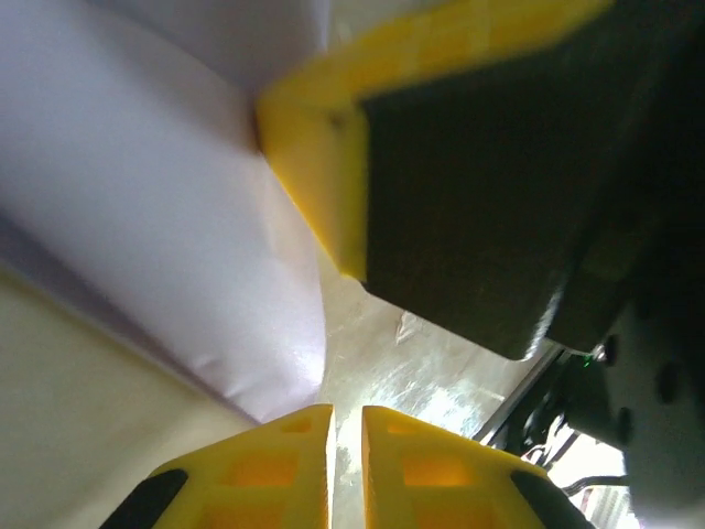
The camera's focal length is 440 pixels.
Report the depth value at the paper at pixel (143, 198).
Depth: 7.9 cm.
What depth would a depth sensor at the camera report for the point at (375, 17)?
Around 11.0 cm.
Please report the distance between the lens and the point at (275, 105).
I'd say 7.9 cm.
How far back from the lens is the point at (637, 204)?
Roughly 6.3 cm from the viewpoint.
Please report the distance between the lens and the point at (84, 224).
Depth: 7.3 cm.
